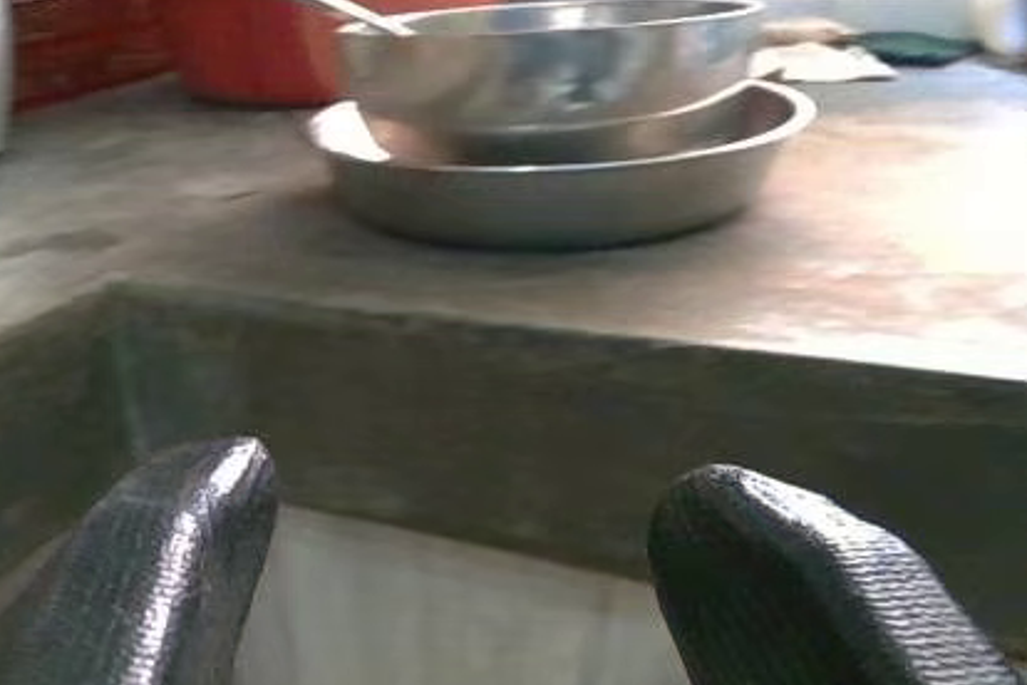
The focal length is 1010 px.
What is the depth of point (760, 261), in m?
0.309
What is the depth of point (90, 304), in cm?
32.5
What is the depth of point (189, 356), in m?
0.328
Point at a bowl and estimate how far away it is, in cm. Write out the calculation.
Pixel: (492, 78)
Opposite edges: (350, 99), (751, 46)
Apparent span = √((751 − 350)² + (99 − 46)²) = 404 px
Physical span ≈ 13.3 cm
Depth = focal length × physical span ÷ apparent span = 1010 × 13.3 ÷ 404 = 33.2 cm
